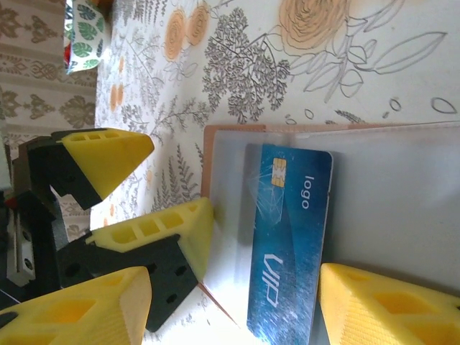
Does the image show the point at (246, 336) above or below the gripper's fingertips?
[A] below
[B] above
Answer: A
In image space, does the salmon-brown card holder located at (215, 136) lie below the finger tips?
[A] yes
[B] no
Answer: B
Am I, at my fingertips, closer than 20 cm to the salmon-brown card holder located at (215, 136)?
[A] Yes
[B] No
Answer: A
